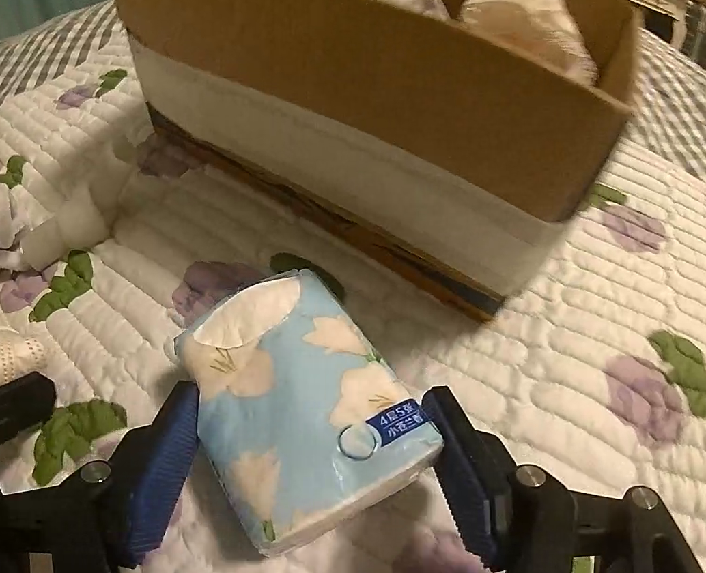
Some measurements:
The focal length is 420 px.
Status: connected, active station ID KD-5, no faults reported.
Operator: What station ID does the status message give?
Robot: The active station ID is KD-5.
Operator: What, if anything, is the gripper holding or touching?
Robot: The gripper's jaws are on either side of a light blue tissue pack with pale flowers, and seem to be gripping it.
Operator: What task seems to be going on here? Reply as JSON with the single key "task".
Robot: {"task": "picking up a pack of tissues, possibly to put it in the open box"}
Operator: What distance separates the cardboard box at pixel (382, 48) from the spot at (625, 501)?
Robot: Roughly 12.3 centimeters
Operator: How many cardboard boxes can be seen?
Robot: There is one cardboard box in view.
Operator: Find the real distance, not the image one, between the blue flowered tissue pack at pixel (307, 402) and the spot at (185, 466).
Robot: Roughly 3.6 centimeters
